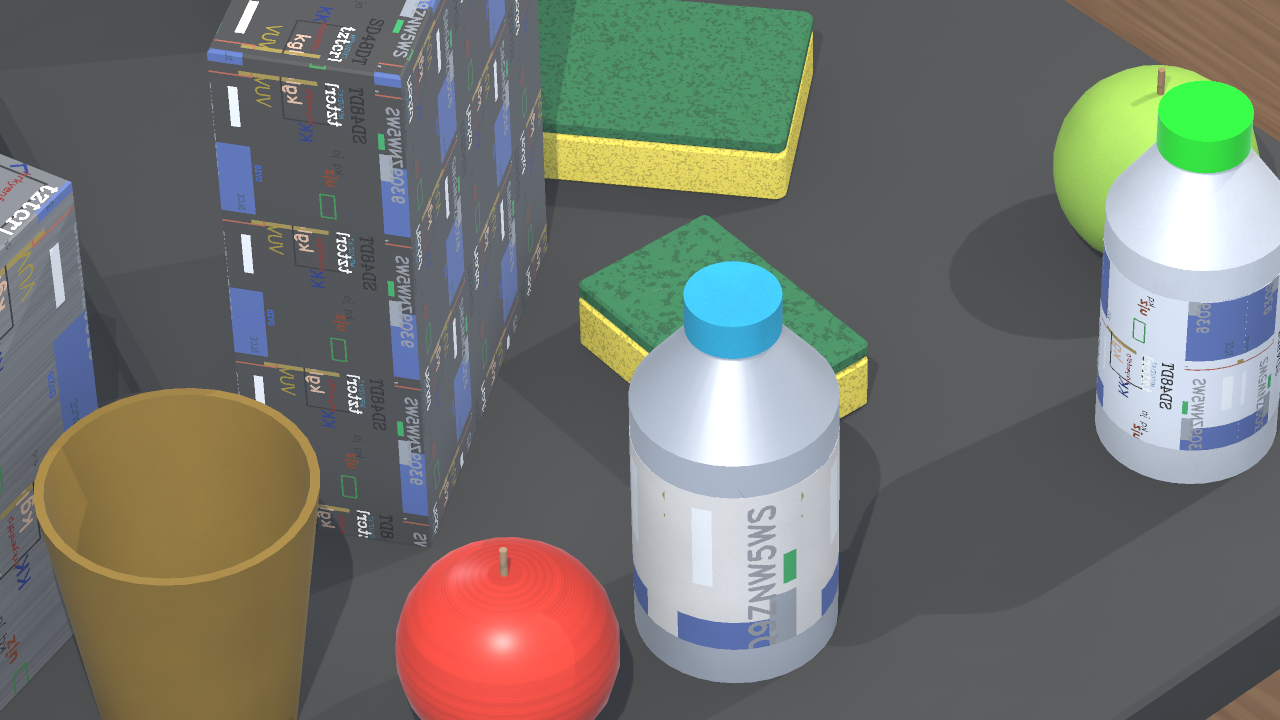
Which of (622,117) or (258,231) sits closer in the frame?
(258,231)

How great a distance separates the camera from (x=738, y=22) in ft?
6.344

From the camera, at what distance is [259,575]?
163.8 cm

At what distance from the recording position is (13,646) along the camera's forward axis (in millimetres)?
1721

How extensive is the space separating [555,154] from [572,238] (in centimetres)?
3.3

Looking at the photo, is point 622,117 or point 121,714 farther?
point 622,117

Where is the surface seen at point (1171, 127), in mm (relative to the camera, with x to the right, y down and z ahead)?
(166, -73, 1723)

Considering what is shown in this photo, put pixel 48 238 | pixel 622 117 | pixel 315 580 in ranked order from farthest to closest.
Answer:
pixel 622 117 → pixel 315 580 → pixel 48 238

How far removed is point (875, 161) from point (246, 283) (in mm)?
290

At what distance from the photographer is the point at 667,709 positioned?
1725 mm

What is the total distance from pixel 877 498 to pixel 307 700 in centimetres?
20.2

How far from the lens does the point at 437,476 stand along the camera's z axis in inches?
69.85

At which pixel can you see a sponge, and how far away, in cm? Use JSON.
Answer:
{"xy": [673, 94], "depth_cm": 190.5}

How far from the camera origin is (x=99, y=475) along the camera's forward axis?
169.2 centimetres

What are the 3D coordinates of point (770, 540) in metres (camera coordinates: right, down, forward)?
(0.040, 0.056, 1.693)

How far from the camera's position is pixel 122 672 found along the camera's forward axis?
166.8 cm

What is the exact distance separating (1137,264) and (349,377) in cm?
25.2

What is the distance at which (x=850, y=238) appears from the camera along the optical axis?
188.9cm
